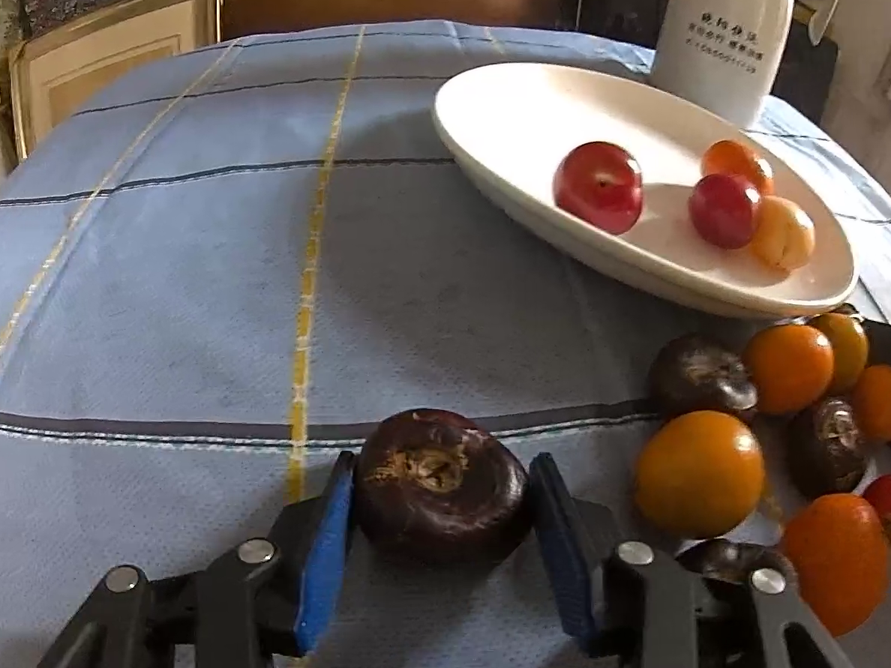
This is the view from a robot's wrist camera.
Operator: If someone meant to list the red fruit at pixel column 598, row 178 and the dark brown fruit at pixel column 440, row 489 from left to right but mistakenly went right to left, which would they name first, the red fruit at pixel column 598, row 178 or the dark brown fruit at pixel column 440, row 489?
Robot: The red fruit.
Operator: Suppose a toss meant for the red fruit at pixel column 598, row 178 hit the dark brown fruit at pixel column 440, row 489 instead. Did it go wide to the right or left of the target, as seen by the camera?
Robot: Left.
Operator: If the robot turns its camera a little to the right, does the woven blue cloth at pixel column 94, row 397 move toward the middle of the view?
Robot: No.
